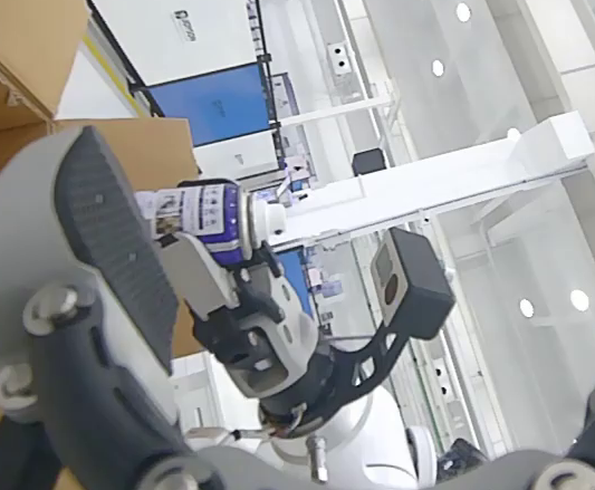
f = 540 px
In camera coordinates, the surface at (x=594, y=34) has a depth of 13.8 ft.
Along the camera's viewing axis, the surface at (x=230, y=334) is 1.0 ft out.
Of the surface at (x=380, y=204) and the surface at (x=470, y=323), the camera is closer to the surface at (x=380, y=204).
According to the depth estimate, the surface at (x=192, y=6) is 11.3 ft from the camera.
